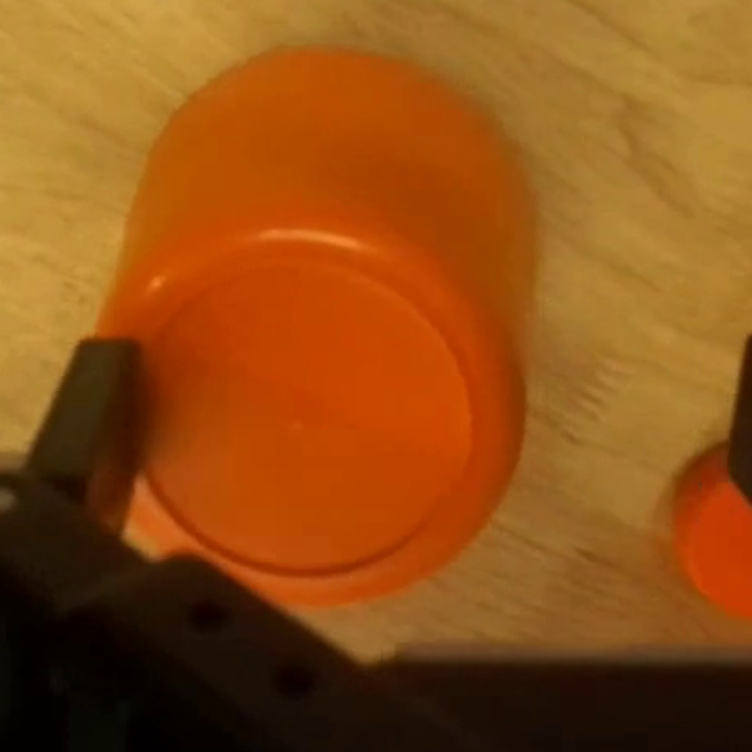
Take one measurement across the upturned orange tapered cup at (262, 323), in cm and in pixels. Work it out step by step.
True size ≈ 5.5 cm
Opposite edges: (99, 312), (521, 341)
Size in the image = √((521 − 99)² + (341 − 312)²) = 423 px
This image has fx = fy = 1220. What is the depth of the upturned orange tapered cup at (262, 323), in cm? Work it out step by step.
Depth = focal length × true size / size in the image = 1220 × 5.5 / 423 = 15.9 cm
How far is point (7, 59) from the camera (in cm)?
23.1
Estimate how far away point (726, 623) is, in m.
0.254
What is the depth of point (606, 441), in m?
0.245
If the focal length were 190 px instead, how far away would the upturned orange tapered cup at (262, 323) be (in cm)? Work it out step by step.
Depth = focal length × true size / size in the image = 190 × 5.5 / 423 = 2.5 cm
